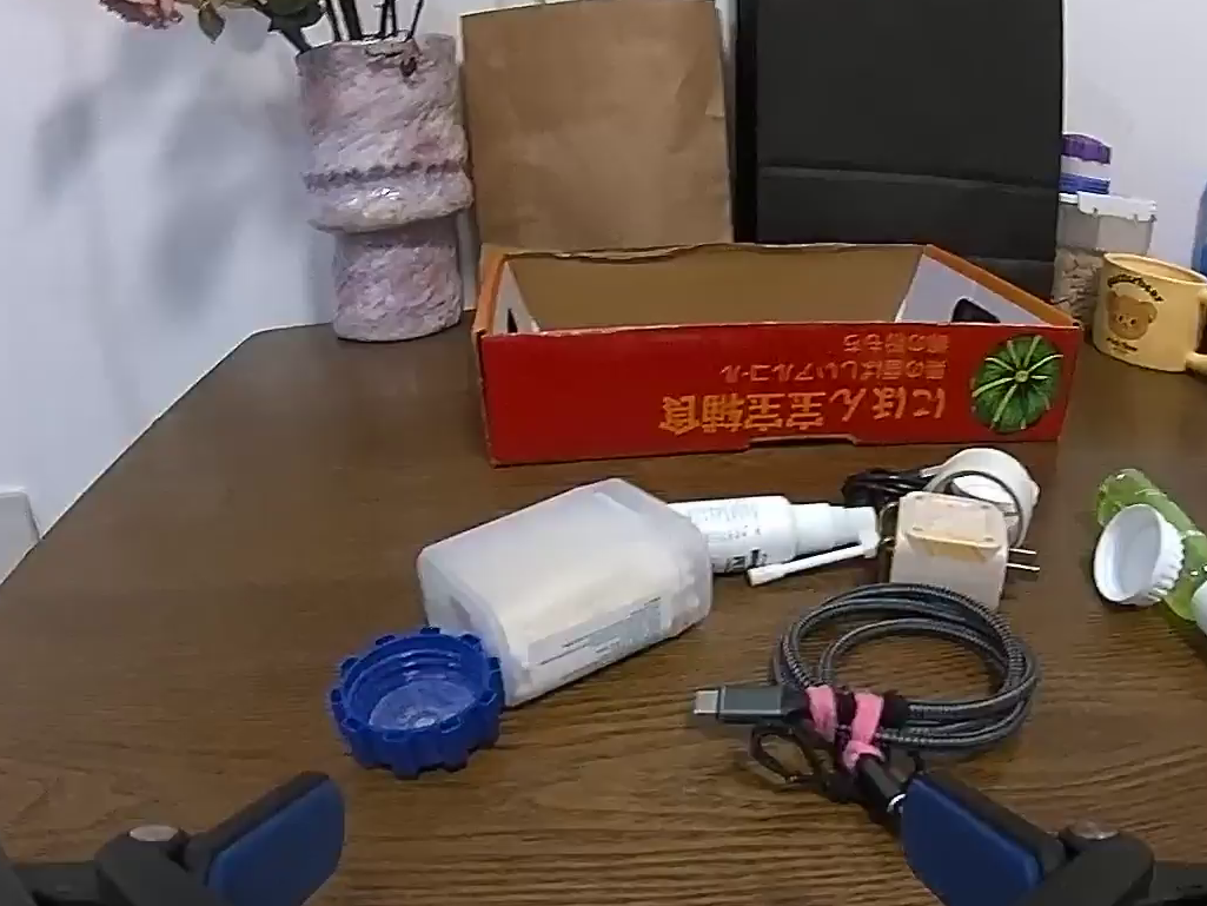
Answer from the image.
Compared with the black paper bag seen at (895, 60), the frosted plastic container seen at (587, 576) sits to the left in the photo.
toward the blue ribbed cap seen at (410, 703), the camera-relative depth direction for the brown paper bag seen at (594, 103): closer
Horizontal move in the image needed to bring the brown paper bag seen at (594, 103) to the blue ribbed cap seen at (410, 703): left.
Carrying the red cardboard box seen at (704, 348) to the blue ribbed cap seen at (410, 703) means a horizontal move to the left in the frame.
the brown paper bag seen at (594, 103) is the destination; in depth from the camera, the red cardboard box seen at (704, 348) goes farther
Sliding the frosted plastic container seen at (587, 576) over to the black paper bag seen at (895, 60) would move it in the image in this vertical direction: up.
the black paper bag seen at (895, 60) is the destination; in depth from the camera, the blue ribbed cap seen at (410, 703) goes farther
Toward the red cardboard box seen at (704, 348), the brown paper bag seen at (594, 103) must move in the image in this vertical direction: down.
